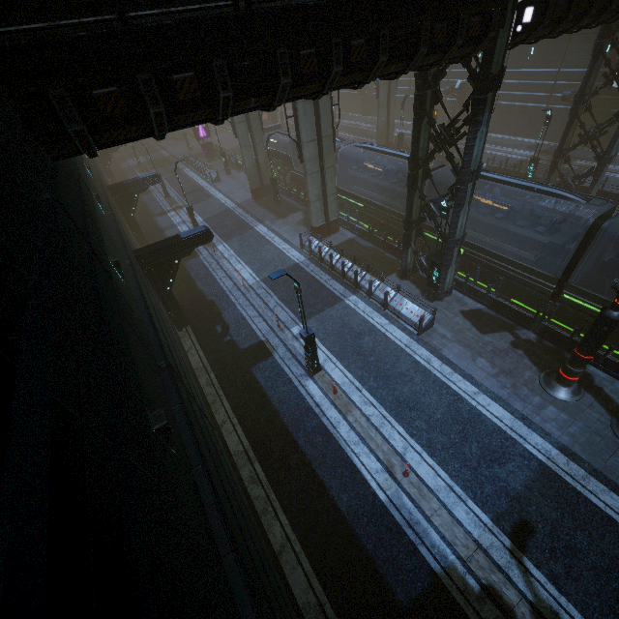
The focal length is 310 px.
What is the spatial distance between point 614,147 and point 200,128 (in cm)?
4018

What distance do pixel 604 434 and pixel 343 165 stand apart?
21.4 meters

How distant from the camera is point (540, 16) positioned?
9.39m

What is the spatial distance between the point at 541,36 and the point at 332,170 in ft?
37.3

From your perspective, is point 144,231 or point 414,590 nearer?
point 414,590

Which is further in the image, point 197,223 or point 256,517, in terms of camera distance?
point 197,223

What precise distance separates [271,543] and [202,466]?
592 cm

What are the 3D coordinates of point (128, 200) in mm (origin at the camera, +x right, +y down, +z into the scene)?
(-13440, -8064, 22938)

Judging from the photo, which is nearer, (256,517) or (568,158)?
(256,517)

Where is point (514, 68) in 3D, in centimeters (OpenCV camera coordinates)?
(2086, -2461, 3156)

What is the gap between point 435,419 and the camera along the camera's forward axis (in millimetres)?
11656

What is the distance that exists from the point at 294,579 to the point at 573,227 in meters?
24.9

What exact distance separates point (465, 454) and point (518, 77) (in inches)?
1513

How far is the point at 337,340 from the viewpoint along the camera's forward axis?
15.2 meters

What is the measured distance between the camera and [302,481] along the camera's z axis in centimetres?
1063

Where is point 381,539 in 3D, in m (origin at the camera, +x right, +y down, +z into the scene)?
(2.14, 6.81, 9.17)

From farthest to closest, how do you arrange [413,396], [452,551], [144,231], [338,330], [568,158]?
1. [144,231]
2. [568,158]
3. [338,330]
4. [413,396]
5. [452,551]

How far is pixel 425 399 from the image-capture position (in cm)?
1229

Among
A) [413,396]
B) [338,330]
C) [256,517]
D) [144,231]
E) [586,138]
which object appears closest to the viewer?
[256,517]

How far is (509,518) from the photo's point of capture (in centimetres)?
916

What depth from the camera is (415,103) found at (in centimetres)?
1231

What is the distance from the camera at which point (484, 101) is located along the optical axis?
408 inches

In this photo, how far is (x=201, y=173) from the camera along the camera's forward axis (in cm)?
3762
